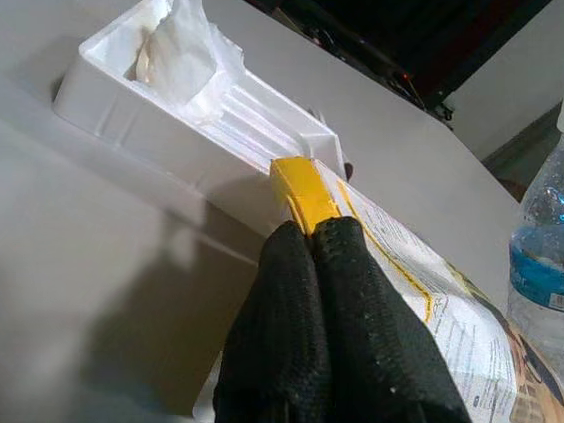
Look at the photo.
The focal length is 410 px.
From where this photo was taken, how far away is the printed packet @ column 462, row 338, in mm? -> 126 mm
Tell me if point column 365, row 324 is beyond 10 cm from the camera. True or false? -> false
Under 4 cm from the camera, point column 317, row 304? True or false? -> false
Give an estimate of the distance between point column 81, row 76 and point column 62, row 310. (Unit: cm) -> 9 cm
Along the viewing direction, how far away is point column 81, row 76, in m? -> 0.16 m
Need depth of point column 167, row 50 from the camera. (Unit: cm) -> 19 cm
